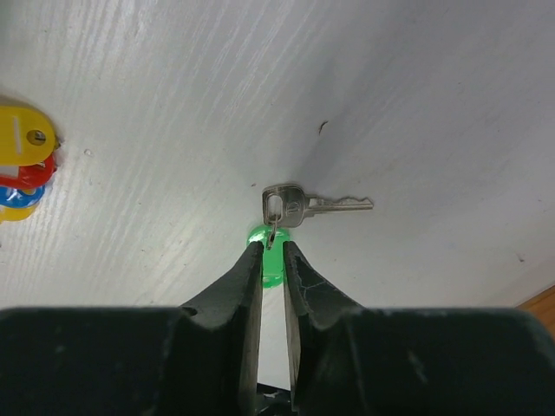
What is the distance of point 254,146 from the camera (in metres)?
0.138

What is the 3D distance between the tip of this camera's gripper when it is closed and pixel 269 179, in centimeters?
3.0

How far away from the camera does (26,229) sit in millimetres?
163

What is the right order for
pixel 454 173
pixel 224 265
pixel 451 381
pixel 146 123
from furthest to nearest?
pixel 224 265
pixel 454 173
pixel 146 123
pixel 451 381

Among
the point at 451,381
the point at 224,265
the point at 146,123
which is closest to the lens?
the point at 451,381

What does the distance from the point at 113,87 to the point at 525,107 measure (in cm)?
15.6

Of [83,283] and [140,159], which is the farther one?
[83,283]

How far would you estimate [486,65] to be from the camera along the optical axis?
12.0 cm

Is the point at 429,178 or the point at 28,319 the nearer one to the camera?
the point at 28,319

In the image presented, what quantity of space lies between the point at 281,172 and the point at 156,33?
2.73 inches

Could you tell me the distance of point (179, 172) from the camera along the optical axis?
0.474ft

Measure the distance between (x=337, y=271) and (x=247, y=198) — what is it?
71mm

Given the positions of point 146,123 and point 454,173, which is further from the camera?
point 454,173

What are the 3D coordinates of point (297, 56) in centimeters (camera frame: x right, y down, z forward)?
(0.7, -5.3, 11.6)

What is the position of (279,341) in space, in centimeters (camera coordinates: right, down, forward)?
(0.2, 9.4, 23.8)

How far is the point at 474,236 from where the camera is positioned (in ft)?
0.578

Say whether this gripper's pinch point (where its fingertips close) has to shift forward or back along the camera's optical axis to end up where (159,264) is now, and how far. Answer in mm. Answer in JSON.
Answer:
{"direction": "forward", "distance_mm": 32}

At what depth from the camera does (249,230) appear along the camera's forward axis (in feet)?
0.551

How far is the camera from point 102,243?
170 mm

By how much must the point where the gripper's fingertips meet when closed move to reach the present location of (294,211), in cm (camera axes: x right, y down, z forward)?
(1.0, -1.6, 0.7)

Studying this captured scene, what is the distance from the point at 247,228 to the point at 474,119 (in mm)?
109

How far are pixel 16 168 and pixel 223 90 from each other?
8.9cm

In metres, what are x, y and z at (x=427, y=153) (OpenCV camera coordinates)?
(0.063, -0.024, 0.143)

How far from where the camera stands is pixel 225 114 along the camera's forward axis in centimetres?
12.9

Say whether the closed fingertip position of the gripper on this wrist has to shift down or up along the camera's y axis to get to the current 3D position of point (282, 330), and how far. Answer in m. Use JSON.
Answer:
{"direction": "down", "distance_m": 0.065}

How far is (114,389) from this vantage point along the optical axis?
2.9 centimetres

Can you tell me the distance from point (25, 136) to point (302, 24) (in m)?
0.110
